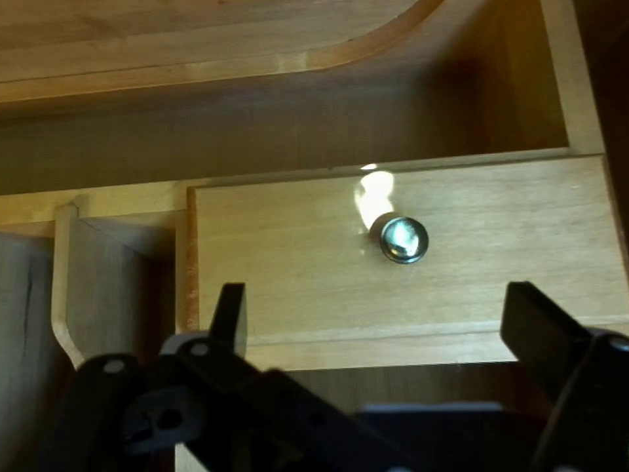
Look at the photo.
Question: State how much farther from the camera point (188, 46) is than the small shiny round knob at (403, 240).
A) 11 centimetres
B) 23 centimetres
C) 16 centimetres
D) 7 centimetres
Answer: C)

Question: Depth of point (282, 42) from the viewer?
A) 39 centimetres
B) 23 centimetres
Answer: A)

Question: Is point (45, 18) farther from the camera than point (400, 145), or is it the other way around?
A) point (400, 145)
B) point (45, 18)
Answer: A)

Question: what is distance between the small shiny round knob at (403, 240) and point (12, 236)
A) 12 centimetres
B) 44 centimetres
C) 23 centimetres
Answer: C)

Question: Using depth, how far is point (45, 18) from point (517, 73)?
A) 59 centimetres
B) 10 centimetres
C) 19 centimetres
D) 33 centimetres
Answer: D)

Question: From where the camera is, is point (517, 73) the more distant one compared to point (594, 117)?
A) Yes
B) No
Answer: A)

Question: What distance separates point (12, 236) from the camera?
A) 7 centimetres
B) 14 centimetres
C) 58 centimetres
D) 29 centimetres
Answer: D)

